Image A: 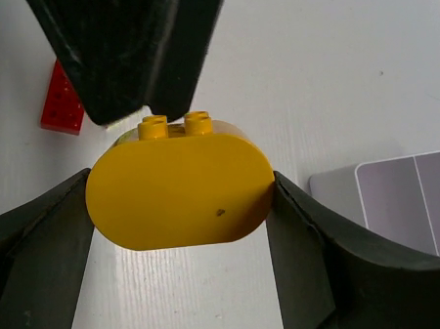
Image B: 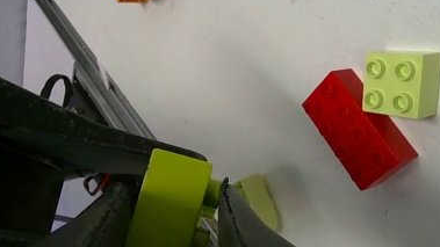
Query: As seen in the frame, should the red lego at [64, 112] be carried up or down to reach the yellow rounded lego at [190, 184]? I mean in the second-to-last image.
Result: down
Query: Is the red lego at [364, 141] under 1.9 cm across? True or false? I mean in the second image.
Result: false
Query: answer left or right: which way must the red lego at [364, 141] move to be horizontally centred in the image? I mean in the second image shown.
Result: left
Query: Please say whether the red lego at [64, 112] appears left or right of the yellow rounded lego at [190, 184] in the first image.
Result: left
